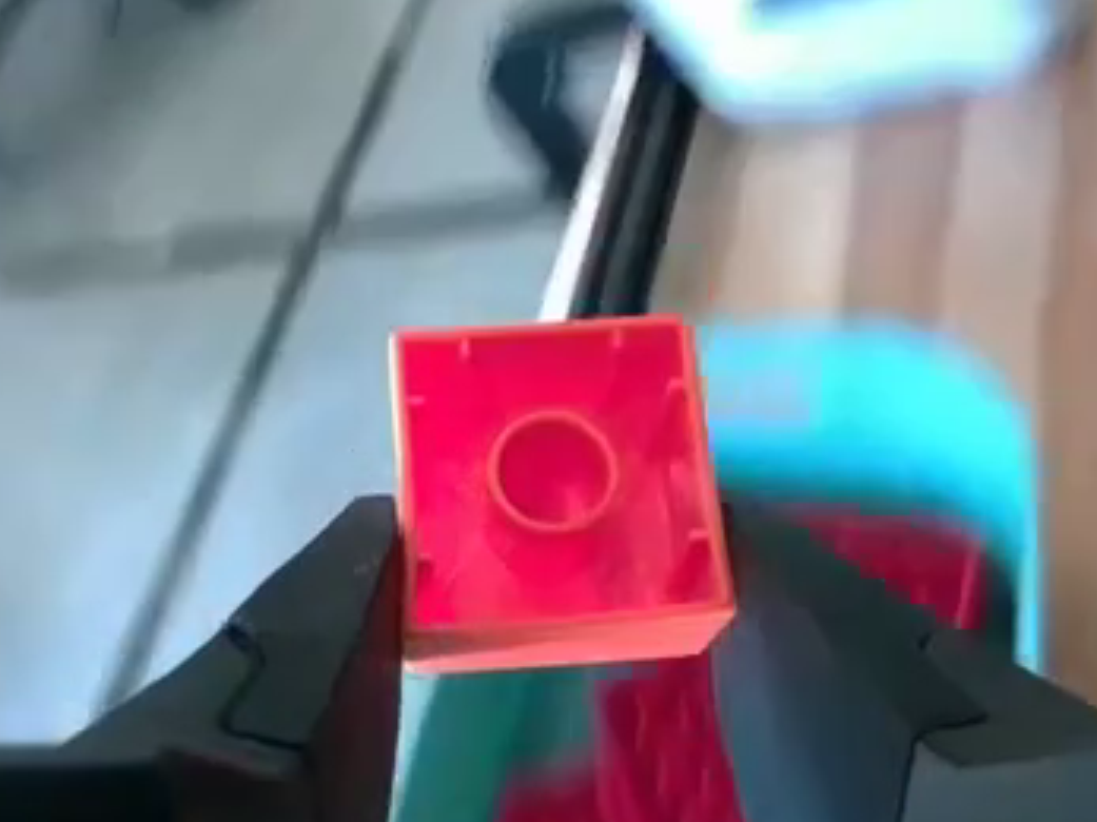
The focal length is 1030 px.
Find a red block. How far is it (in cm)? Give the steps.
Position in the image: (557, 475)
Edges: (552, 323), (572, 660)
Apparent span = √((572 − 552)² + (660 − 323)²) = 338 px
True span ≈ 3.3 cm
Depth = focal length × true span / apparent span = 1030 × 3.3 / 338 = 10.1 cm
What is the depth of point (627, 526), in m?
0.097
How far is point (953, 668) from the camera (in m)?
0.069
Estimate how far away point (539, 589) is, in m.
0.095
